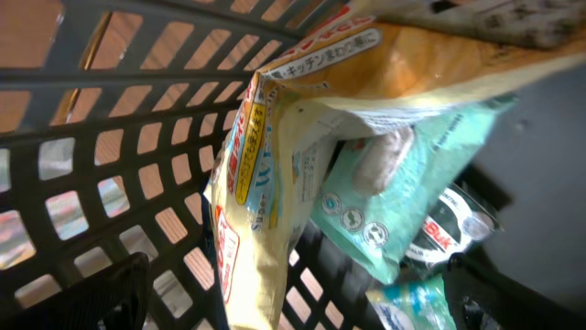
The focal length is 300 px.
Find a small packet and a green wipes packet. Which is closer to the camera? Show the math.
Small packet: at (461, 224), depth ≈ 17.9 cm
Green wipes packet: at (396, 169), depth ≈ 15.8 cm
Depths: 15.8 < 17.9
Closer to the camera: green wipes packet
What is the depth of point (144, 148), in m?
0.173
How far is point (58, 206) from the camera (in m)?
0.143
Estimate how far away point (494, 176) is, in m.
0.183
